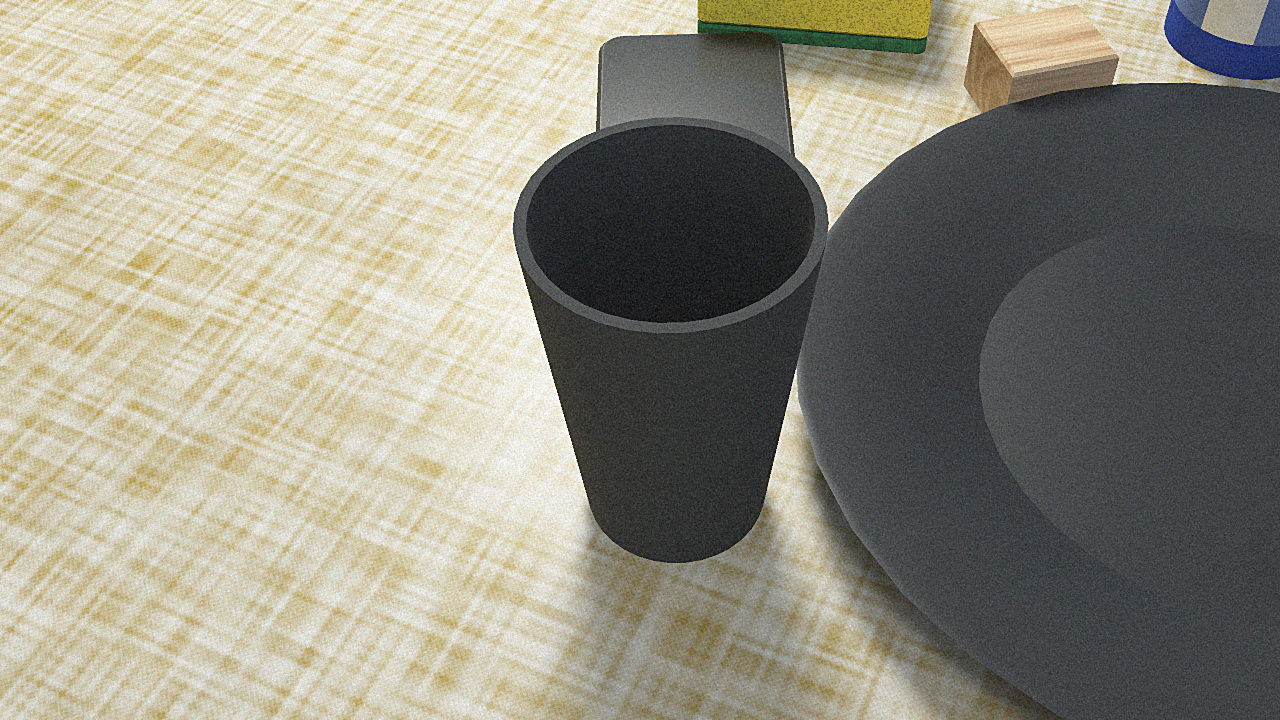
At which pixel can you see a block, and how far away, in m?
[1036, 57], 0.472 m

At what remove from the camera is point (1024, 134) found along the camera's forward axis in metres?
0.466

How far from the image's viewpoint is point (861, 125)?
0.497 m

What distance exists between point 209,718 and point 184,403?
0.357 ft

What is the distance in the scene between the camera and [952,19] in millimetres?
538

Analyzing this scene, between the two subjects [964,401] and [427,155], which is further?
[427,155]

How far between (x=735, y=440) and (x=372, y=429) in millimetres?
130

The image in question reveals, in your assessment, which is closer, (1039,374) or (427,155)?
(1039,374)

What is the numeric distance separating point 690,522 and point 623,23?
25.5 cm

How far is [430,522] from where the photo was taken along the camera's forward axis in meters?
0.389

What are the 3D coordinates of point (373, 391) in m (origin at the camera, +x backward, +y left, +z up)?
(-0.421, 0.081, -0.010)

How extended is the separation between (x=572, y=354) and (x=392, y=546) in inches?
4.09

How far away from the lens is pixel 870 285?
1.389 ft

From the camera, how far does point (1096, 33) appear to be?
48.0 cm

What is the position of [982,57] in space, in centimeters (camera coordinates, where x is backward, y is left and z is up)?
(-48.7, -12.1, 10.7)

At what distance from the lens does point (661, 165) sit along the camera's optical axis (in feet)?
1.131

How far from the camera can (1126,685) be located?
0.332 meters

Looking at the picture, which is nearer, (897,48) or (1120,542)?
(1120,542)
